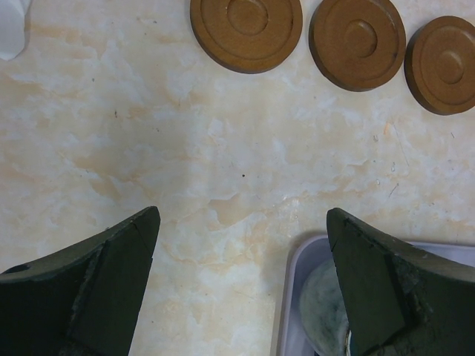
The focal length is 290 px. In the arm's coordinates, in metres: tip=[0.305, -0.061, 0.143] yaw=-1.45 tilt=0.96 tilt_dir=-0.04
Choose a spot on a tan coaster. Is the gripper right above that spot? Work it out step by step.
Tan coaster: pixel (357, 40)
Spot straight below the gripper: (215, 207)
Error right in the picture: about 0.147 m
Error up in the picture: about 0.175 m
Picture right, in the arm's axes = (cos(yaw), sin(yaw)) = (cos(-1.45), sin(-1.45)) = (0.121, -0.993)
Picture up, in the arm's axes = (-sin(yaw), cos(yaw)) = (0.993, 0.121)
Move = error right * picture right + error up * picture up = 0.147 * (0.121, -0.993) + 0.175 * (0.993, 0.121) = (0.192, -0.125) m
New position = tip + move = (0.305, -0.061) + (0.192, -0.125) = (0.497, -0.186) m
Length of the move = sqrt(0.192^2 + (-0.125)^2) = 0.229 m
Lined up (within 0.02 m)? 0.229 >= 0.02, so no
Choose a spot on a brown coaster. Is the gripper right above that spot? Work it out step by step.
Brown coaster: pixel (249, 36)
Spot straight below the gripper: (215, 207)
Error right in the picture: about 0.030 m
Error up in the picture: about 0.162 m
Picture right, in the arm's axes = (cos(yaw), sin(yaw)) = (cos(-1.45), sin(-1.45)) = (0.121, -0.993)
Picture up, in the arm's axes = (-sin(yaw), cos(yaw)) = (0.993, 0.121)
Move = error right * picture right + error up * picture up = 0.030 * (0.121, -0.993) + 0.162 * (0.993, 0.121) = (0.164, -0.010) m
New position = tip + move = (0.305, -0.061) + (0.164, -0.010) = (0.469, -0.071) m
Length of the move = sqrt(0.164^2 + (-0.010)^2) = 0.164 m
Lined up (within 0.02 m)? 0.164 >= 0.02, so no
